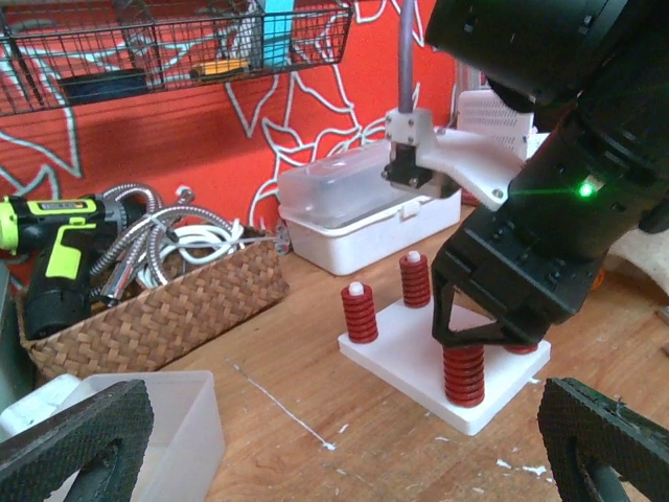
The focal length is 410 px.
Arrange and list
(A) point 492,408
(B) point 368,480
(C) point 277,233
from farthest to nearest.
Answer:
(C) point 277,233 → (A) point 492,408 → (B) point 368,480

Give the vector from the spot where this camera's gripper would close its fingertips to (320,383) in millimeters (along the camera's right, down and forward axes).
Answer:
(-20, 84, 282)

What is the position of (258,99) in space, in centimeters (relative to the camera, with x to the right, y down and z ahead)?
(-12.5, -23.5, 61.3)

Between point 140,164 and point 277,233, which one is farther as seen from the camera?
point 277,233

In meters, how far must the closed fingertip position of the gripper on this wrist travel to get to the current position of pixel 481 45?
0.135

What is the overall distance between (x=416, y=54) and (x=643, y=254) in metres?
0.542

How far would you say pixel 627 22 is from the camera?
13.3cm

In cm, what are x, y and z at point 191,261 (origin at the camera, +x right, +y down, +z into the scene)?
(-17.6, 0.7, 47.8)

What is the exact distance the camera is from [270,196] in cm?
66.9

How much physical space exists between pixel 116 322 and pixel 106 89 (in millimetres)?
229

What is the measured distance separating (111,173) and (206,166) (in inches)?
4.93

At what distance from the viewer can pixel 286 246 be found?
2.159 ft

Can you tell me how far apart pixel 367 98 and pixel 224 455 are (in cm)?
60.8

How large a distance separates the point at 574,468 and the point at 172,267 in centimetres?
47.5

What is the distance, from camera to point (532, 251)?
0.197 m

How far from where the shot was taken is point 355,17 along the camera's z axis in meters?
0.661

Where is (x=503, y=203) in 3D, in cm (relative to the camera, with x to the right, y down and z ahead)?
(8.2, -2.7, 20.7)

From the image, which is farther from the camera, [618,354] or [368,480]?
[618,354]

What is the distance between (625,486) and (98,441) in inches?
11.86

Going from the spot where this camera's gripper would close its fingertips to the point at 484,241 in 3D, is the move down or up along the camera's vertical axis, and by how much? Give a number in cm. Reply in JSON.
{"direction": "up", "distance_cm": 4.1}

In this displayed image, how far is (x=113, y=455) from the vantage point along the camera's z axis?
0.083 m

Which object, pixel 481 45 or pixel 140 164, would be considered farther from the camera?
pixel 140 164

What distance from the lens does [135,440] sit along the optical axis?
0.294ft

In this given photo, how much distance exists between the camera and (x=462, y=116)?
0.761 m

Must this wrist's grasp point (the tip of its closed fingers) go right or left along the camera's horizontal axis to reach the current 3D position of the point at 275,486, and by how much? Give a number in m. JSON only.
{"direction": "left", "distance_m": 0.048}

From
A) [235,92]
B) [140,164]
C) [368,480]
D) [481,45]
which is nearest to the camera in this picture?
[481,45]

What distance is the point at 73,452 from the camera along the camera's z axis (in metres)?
0.070
